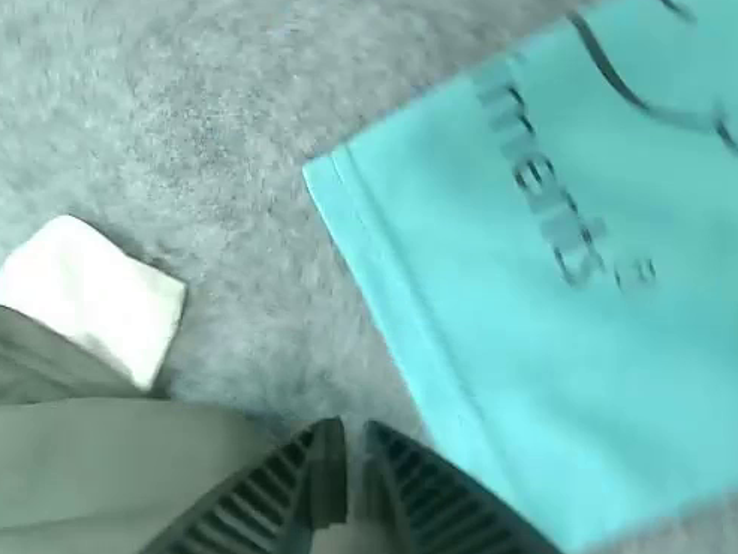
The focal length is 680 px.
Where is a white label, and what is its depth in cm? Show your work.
Pixel: (89, 297)
Opposite edges: (15, 249), (170, 339)
Size in the image = sqrt((170 - 15)**2 + (339 - 249)**2) = 179 px
Physical size ~ 6.1 cm
Distance = focal length * physical size / size in the image = 680 * 6.1 / 179 = 23.2 cm
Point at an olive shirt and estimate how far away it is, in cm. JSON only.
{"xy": [44, 445], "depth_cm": 20.7}
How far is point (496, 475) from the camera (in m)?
0.216
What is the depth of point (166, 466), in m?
0.195
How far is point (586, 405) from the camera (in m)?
0.208
